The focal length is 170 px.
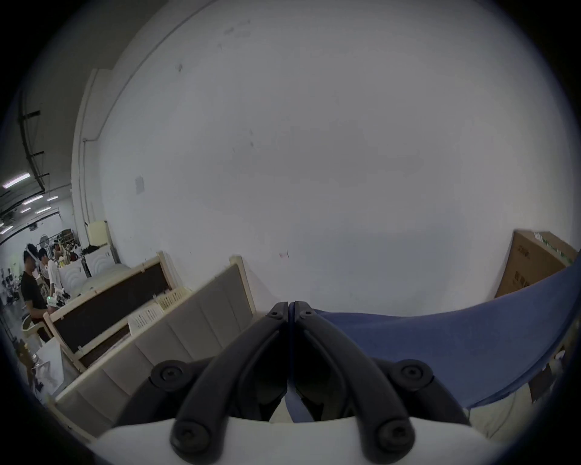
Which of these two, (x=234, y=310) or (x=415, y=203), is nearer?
(x=415, y=203)

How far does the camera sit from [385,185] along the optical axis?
22.77 inches

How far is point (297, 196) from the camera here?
2.328 feet

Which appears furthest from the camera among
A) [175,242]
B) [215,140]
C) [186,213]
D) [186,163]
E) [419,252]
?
[175,242]

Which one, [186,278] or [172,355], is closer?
[172,355]

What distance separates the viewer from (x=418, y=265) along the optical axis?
614 millimetres

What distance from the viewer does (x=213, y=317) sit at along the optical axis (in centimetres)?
66.2

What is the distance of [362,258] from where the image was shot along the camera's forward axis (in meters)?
0.70

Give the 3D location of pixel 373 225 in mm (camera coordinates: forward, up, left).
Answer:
(640, 32, -333)

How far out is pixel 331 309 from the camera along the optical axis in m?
0.83

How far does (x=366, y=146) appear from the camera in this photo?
0.56 metres

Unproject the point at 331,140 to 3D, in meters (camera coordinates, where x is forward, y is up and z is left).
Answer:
(0.593, 0.360, -0.158)

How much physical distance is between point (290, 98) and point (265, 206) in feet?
1.63

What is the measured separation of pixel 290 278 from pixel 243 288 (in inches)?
10.55

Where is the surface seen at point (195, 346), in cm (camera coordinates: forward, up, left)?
(54.1, -46.6, 39.1)

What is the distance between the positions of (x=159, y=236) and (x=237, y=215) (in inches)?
35.34

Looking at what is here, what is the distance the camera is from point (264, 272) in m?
0.90

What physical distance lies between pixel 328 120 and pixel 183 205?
3.120ft

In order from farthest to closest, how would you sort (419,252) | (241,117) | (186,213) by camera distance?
(186,213) → (241,117) → (419,252)

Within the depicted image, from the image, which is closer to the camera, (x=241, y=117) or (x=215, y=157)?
(x=241, y=117)

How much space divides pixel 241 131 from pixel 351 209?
1.994 feet

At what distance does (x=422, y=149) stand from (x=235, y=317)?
1.14 meters

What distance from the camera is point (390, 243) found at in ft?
2.09
